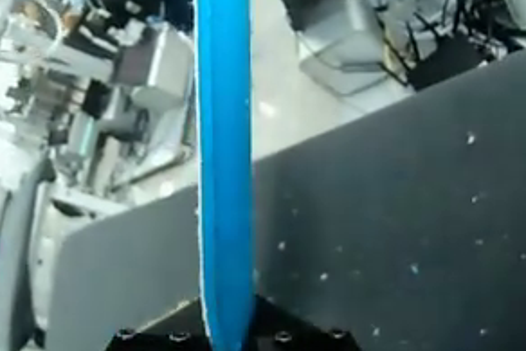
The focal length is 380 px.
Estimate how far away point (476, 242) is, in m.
0.137
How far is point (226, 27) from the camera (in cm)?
7.5
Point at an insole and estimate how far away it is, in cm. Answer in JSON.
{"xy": [224, 135], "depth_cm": 7.8}
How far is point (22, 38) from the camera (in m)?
1.748
